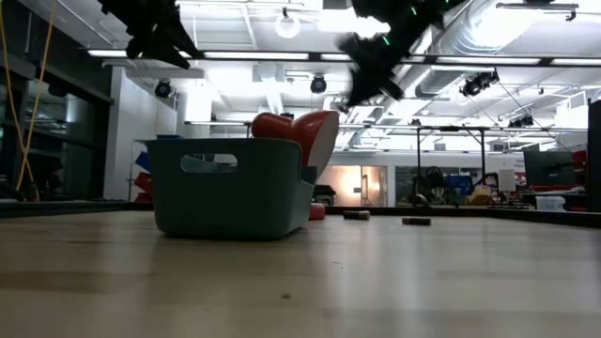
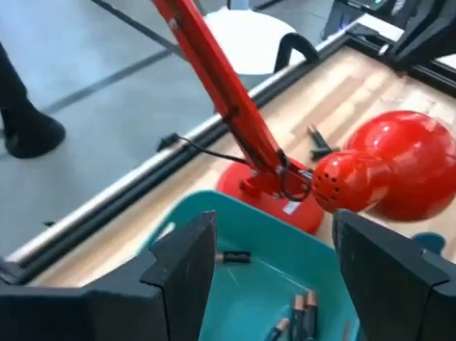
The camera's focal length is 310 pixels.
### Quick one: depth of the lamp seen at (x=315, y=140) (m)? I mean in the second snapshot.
0.517 m.

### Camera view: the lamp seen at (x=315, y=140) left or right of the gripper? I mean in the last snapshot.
Right.

